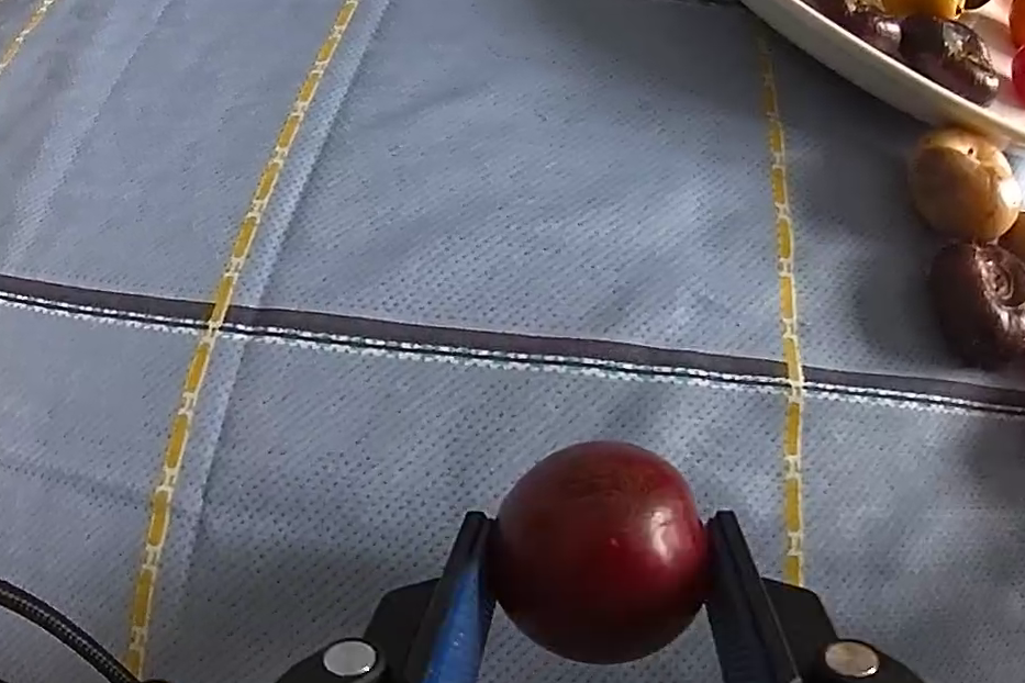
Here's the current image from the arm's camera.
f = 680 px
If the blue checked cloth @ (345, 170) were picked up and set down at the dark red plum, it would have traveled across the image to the right.
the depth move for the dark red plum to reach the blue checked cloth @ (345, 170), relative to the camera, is farther
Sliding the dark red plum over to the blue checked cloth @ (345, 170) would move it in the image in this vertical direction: up.
